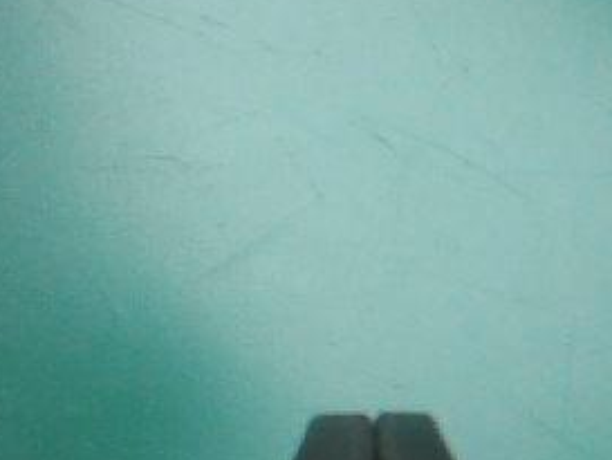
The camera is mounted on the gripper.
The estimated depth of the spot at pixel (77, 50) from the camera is 31.5 cm.
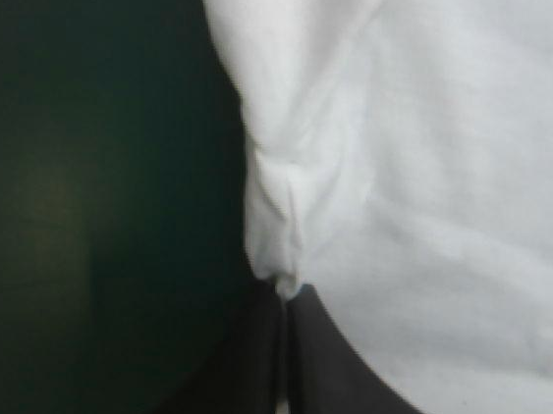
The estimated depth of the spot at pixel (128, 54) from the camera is 9.8 cm.
